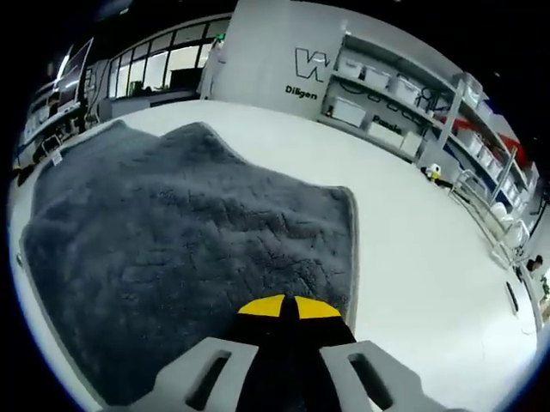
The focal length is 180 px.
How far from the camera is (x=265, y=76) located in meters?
2.065

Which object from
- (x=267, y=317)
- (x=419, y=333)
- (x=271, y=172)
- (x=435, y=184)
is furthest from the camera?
(x=435, y=184)

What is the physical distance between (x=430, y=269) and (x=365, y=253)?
12.2 centimetres

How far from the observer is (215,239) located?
0.134m

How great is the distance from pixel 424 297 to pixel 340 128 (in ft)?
7.862

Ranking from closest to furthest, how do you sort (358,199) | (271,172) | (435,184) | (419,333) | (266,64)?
1. (419,333)
2. (271,172)
3. (358,199)
4. (435,184)
5. (266,64)

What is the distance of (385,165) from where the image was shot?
1.778 ft

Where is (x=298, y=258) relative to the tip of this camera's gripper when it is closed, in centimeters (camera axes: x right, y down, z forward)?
(-0.1, -2.0, 1.2)

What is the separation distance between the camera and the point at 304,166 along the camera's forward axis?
1.064ft

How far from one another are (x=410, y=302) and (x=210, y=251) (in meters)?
0.193

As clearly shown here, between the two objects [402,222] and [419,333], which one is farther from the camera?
[402,222]

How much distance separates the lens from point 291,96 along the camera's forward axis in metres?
2.214

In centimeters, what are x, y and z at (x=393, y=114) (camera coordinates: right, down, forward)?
(151.4, -140.1, 194.6)

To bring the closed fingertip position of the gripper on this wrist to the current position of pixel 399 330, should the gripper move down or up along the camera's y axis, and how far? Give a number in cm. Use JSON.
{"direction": "down", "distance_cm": 4.2}

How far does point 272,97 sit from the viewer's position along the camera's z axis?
2261mm

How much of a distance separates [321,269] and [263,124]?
53.9cm

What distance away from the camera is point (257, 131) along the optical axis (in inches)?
17.51

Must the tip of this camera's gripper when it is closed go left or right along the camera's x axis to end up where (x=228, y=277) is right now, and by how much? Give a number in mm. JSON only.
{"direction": "left", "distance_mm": 50}

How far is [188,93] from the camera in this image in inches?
74.68

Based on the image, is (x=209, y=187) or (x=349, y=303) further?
(x=209, y=187)

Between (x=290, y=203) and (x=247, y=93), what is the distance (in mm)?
2774

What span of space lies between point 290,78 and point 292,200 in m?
2.664

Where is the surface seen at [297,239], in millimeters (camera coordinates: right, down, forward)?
(11, 22, 154)

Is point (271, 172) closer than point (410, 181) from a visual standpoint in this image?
Yes

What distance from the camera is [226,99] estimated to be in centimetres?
227.3

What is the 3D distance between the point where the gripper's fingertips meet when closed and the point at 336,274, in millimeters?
32

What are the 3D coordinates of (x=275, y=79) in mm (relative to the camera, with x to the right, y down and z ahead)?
(-144, -1932, 2082)
